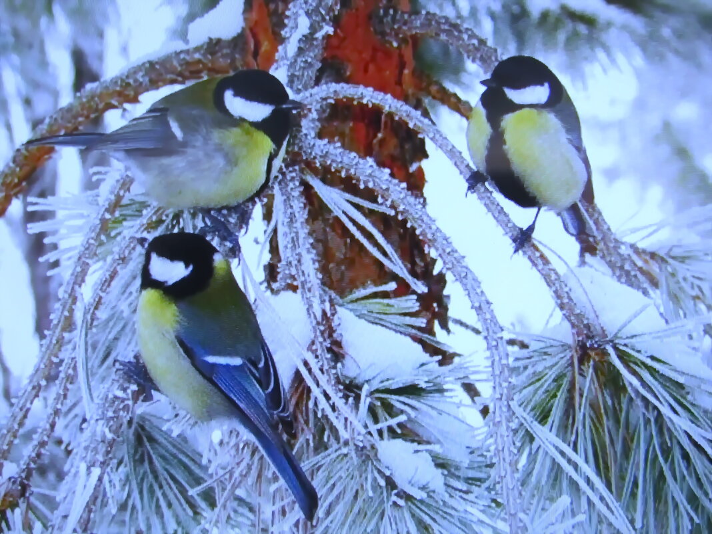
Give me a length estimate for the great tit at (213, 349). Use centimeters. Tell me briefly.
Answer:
My estimate is 13.3 cm.
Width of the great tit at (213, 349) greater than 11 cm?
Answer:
No.
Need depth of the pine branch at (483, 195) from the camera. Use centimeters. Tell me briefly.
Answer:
It's roughly 45.2 cm from the lens.
